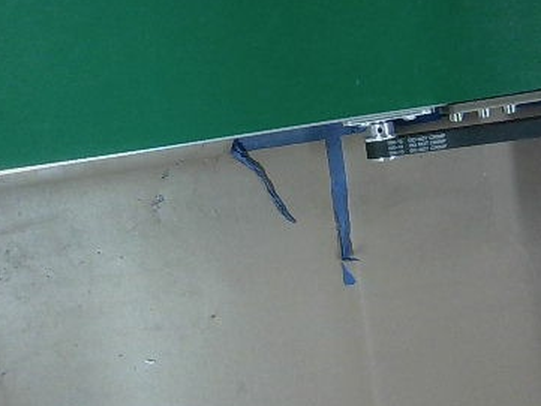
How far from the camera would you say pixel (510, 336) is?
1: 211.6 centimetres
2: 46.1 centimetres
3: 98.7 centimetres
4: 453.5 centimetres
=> 2
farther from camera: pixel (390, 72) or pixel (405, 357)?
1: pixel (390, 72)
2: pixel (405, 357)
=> 2
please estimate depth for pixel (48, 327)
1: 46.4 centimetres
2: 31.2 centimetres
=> 1
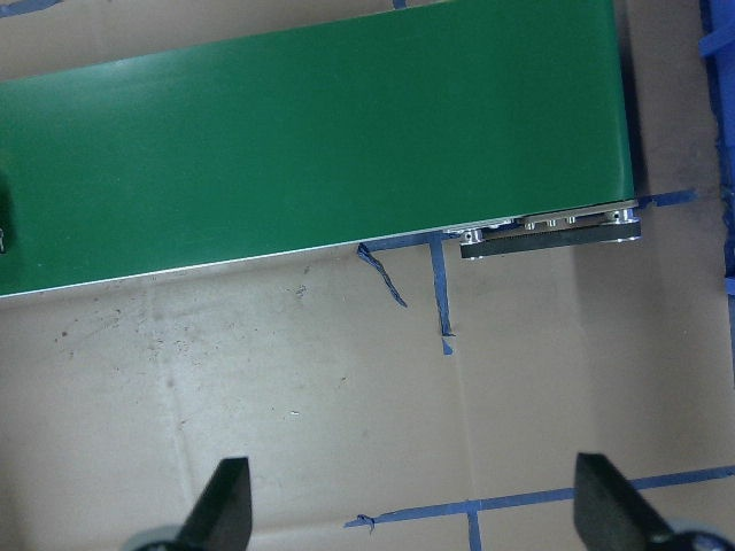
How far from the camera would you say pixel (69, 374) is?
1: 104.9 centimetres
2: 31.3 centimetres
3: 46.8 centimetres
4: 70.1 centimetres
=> 3
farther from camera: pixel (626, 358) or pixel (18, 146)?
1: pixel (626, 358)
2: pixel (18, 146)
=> 1
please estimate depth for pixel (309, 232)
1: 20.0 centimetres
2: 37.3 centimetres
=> 2
